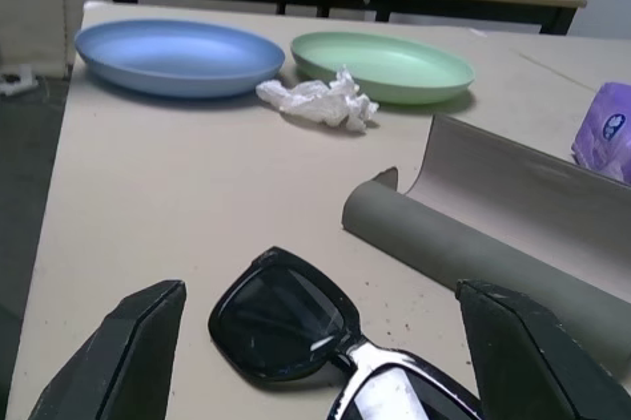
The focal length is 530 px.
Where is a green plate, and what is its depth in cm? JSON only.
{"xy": [397, 69], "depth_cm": 56.7}
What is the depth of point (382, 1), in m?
1.24
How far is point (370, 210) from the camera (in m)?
0.28
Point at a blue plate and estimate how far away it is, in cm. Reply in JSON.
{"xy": [175, 59], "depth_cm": 50.7}
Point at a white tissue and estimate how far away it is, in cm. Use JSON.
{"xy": [314, 101], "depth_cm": 41.7}
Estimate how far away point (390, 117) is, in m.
0.46
